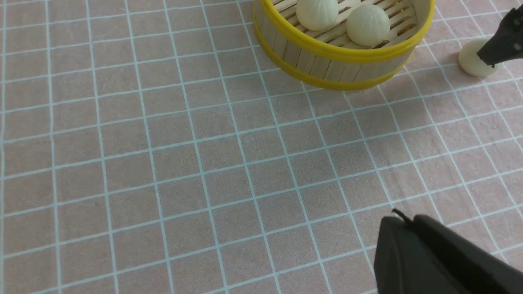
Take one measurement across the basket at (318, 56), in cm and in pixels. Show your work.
Physical size ~ 18.6 cm
Edges: (260, 45), (416, 45)
Size in the image = 416 - 260 = 156 px
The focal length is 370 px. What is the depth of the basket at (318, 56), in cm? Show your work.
Distance = focal length * physical size / size in the image = 370 * 18.6 / 156 = 44.1 cm
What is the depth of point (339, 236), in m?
0.385
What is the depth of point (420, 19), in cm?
46.6
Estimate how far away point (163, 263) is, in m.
0.351
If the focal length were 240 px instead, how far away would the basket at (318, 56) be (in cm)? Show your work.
Distance = focal length * physical size / size in the image = 240 * 18.6 / 156 = 28.6 cm
